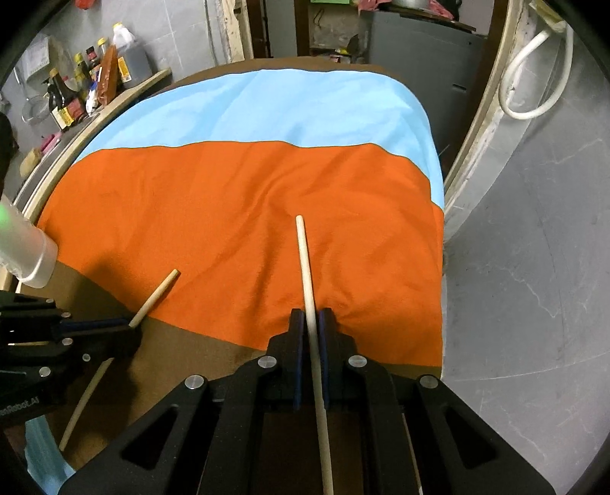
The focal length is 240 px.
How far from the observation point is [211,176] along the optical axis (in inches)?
6.69

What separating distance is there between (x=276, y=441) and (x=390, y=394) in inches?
2.68

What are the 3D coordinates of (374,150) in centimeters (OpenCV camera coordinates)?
(5.5, -8.5, 17.0)

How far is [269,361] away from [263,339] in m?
0.040

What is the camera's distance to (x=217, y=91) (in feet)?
0.747

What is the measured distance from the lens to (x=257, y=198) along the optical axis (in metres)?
0.159

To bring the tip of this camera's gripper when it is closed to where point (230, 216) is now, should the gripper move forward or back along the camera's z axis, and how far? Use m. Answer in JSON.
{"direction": "forward", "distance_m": 0.024}

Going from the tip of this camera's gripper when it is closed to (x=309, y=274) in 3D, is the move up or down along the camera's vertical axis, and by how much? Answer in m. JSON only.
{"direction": "up", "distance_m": 0.026}

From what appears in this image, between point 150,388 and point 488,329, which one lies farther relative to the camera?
point 488,329

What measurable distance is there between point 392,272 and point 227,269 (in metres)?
0.099

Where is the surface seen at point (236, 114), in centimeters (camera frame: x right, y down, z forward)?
(-7.2, -14.6, 20.3)

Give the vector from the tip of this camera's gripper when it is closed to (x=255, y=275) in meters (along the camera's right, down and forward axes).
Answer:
(-0.031, -0.025, 0.004)

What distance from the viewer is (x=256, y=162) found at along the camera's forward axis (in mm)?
173

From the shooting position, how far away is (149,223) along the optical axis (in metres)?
0.153

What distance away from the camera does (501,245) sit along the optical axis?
53.5 centimetres

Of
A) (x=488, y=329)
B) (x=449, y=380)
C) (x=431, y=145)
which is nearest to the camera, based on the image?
(x=431, y=145)

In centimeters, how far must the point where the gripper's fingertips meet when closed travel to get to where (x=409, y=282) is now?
6.5

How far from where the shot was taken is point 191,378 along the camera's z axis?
2.63 inches

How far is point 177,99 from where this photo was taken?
0.233 metres

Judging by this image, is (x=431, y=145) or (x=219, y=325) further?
(x=431, y=145)

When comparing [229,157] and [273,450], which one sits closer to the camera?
[273,450]

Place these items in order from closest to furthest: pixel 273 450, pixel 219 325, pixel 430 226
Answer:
pixel 273 450 < pixel 219 325 < pixel 430 226

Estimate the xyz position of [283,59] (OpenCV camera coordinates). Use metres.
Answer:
(-0.034, -0.294, 0.258)

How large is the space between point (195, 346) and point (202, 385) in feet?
0.178

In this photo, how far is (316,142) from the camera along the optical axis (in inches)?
7.05

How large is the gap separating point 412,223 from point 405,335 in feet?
0.250

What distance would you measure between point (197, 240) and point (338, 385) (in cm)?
12.4
